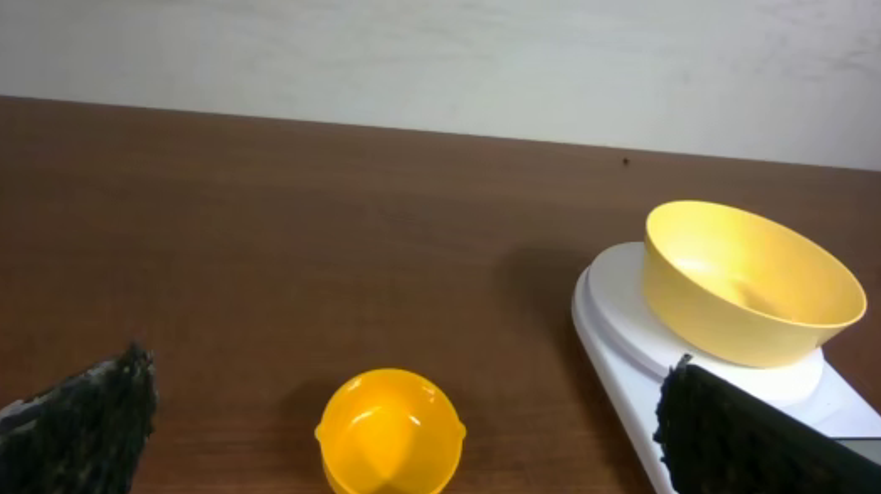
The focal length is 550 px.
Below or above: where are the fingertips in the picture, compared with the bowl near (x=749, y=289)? Below.
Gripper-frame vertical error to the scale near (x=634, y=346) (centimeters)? 14.5 centimeters down.
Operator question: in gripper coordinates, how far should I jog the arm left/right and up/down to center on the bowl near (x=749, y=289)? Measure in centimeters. 22.3 centimeters to the right; 14.5 centimeters down.
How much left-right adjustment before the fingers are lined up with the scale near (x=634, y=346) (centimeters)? 12.7 centimeters to the right.
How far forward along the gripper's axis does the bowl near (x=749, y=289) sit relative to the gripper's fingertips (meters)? 0.229 meters.
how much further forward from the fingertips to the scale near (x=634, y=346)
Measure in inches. 6.8 inches.
